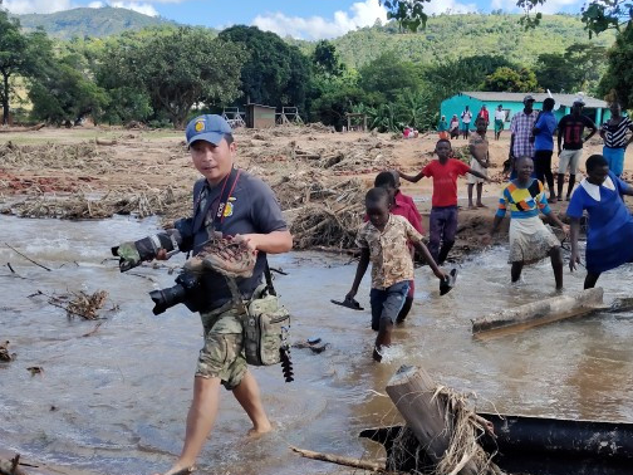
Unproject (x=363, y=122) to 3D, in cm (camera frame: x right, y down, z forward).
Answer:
(298, -725, 4597)

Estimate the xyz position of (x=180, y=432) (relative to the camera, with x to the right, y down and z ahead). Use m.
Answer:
(-0.87, 1.25, 4.61)

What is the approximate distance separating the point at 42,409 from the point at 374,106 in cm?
4788

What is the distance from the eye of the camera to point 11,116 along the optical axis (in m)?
47.9

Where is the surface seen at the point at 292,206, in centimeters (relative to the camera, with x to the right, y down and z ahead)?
(-46, -57, 1356)

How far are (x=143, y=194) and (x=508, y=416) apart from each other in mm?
12608

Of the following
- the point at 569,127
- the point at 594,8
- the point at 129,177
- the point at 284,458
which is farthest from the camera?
the point at 129,177

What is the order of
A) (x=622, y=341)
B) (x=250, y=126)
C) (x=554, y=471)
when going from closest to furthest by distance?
(x=554, y=471)
(x=622, y=341)
(x=250, y=126)

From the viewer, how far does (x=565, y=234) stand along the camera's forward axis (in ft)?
32.7

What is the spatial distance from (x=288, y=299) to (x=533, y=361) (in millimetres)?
3205

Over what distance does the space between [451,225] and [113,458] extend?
584cm

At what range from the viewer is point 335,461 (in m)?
3.38

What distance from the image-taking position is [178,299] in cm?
365

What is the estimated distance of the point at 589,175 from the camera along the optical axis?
7.08 metres

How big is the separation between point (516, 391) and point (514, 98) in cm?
4792

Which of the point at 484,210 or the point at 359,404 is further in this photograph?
the point at 484,210

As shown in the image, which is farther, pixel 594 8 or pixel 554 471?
pixel 594 8

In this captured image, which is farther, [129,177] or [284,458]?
[129,177]

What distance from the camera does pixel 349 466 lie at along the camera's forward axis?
143 inches

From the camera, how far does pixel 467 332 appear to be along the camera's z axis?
22.2ft

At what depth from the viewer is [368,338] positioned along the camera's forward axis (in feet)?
22.0

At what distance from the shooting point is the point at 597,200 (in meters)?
7.06

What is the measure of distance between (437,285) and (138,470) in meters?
5.42
